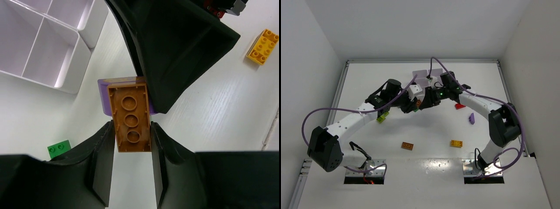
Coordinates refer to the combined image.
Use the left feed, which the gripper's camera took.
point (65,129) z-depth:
31.7 cm
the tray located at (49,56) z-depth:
27.9 cm
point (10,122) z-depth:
31.8 cm
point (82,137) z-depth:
31.6 cm
